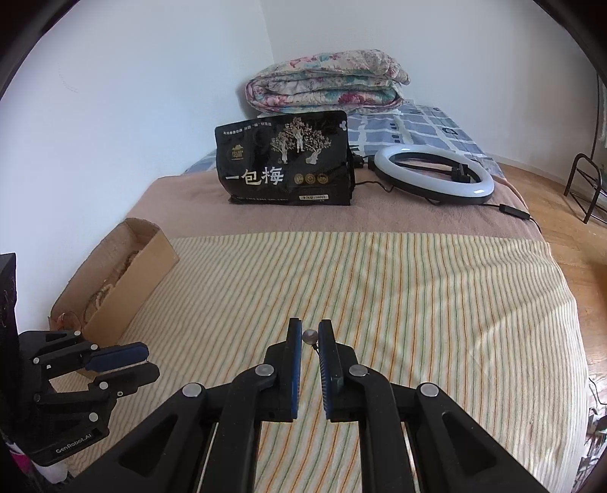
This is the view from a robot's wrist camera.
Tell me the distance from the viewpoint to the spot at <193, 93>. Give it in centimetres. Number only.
65.1
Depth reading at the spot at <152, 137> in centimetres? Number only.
55.6
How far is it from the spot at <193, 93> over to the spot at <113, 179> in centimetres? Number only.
47.6
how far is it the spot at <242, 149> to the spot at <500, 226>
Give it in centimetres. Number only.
44.7
